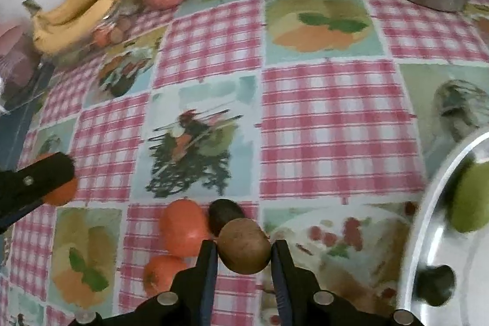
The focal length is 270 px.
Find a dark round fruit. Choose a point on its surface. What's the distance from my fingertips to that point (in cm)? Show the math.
Where the fingertips would meet: at (243, 253), depth ≈ 12.9 cm
Dark round fruit: at (224, 211), depth ≈ 18.1 cm
Forward = object depth − fingertip depth = 18.1 − 12.9 = 5.2 cm
Right of the fingertips ≈ -1.3 cm
Down from the fingertips ≈ -1.5 cm
Straight-line distance = √(forward² + right² + down²) = √(5.2² + (-1.3)² + (-1.5)²) = 5.6 cm
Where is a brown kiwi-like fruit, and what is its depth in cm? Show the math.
Pixel: (243, 244)
Edges: (225, 225), (261, 269)
Apparent size = √((261 − 225)² + (269 − 225)²) = 57 px
Real size ≈ 2.7 cm
Distance from the camera = focal length × real size ÷ apparent size = 270 × 2.7 ÷ 57 = 12.8 cm
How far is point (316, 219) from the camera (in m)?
0.179
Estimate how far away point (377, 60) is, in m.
0.202
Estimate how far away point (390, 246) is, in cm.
15.6
